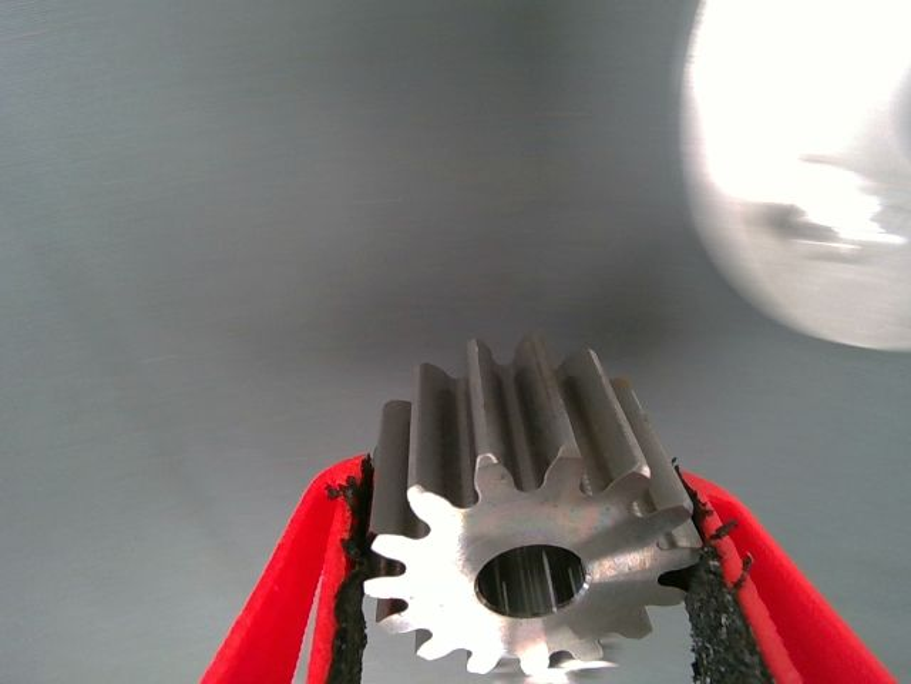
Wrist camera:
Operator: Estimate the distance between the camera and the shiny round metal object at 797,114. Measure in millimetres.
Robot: 116 millimeters
